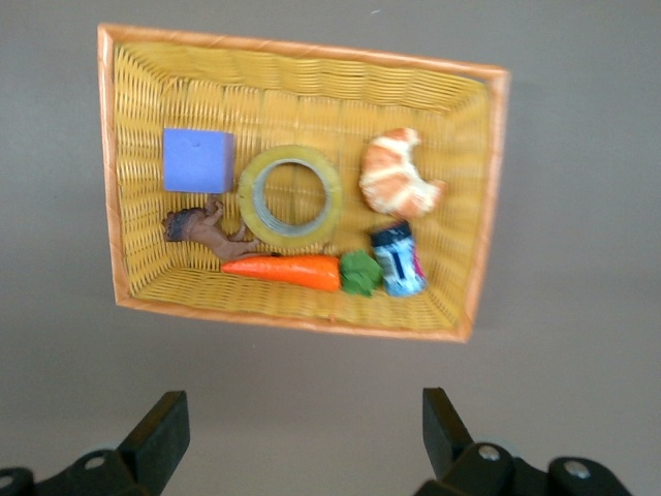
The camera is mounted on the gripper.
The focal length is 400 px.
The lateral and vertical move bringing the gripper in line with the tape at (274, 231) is 0.050m to the left and 0.047m up.
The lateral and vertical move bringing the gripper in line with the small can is 0.080m to the right and 0.035m up.
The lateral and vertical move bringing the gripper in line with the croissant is 0.077m to the right and 0.096m up.
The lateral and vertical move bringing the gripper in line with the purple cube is 0.121m to the left and 0.124m up.
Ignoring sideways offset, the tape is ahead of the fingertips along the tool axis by 0.279m.
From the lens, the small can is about 0.435m away.
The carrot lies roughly 0.292m from the fingertips.
